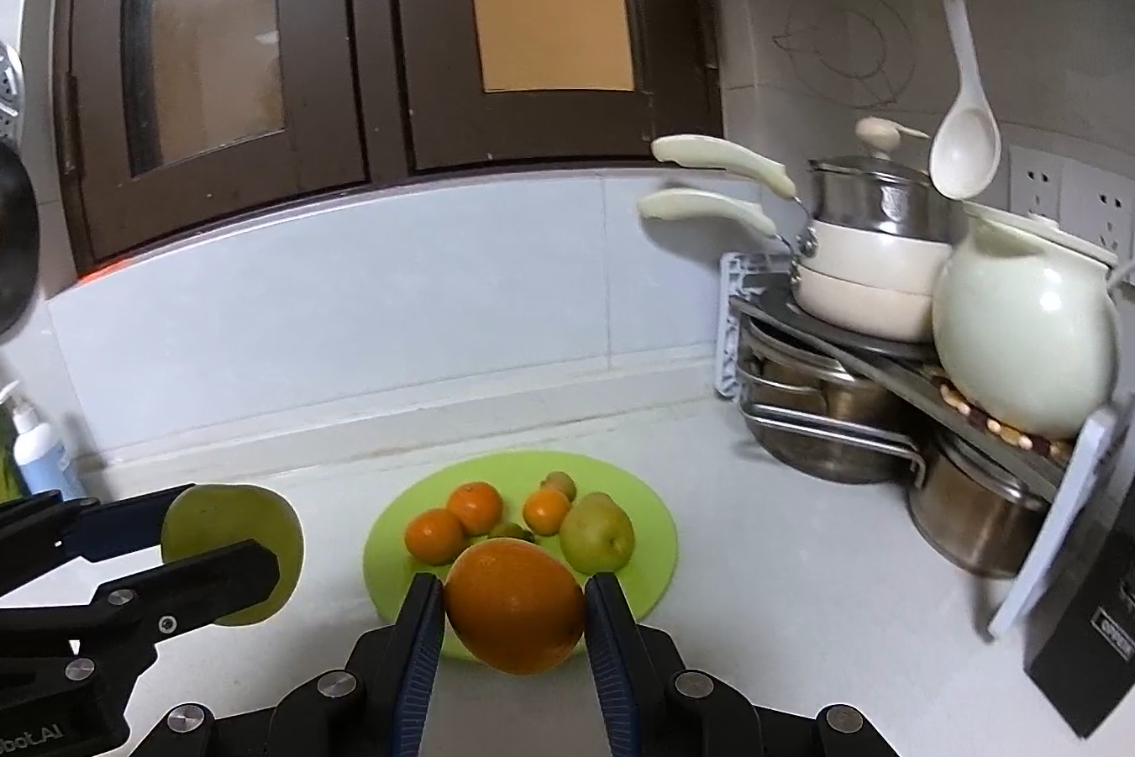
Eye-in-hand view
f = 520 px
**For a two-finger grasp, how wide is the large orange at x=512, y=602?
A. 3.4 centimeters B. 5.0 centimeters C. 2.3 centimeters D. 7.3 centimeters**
A.

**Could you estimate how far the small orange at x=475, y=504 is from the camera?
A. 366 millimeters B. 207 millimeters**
A.

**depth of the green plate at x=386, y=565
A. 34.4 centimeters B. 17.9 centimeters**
A.

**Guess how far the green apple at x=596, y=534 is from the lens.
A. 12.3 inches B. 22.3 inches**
A.

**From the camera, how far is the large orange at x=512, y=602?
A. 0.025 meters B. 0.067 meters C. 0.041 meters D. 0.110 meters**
D.

